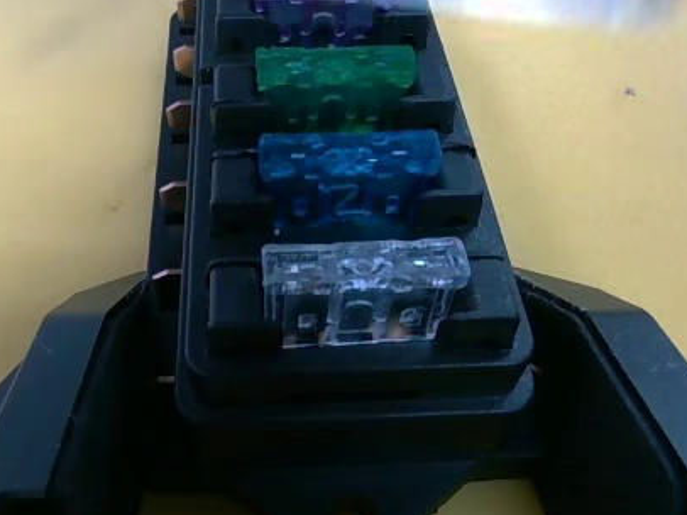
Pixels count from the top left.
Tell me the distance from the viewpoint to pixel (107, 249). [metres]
Around 0.106 m.
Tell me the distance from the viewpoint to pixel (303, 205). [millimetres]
The camera is 81 mm from pixel (303, 205).
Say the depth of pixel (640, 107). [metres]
Its depth is about 0.137 m.
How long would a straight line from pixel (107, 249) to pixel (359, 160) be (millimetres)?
approx 49 mm
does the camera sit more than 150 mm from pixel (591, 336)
No
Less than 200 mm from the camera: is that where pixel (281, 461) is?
Yes
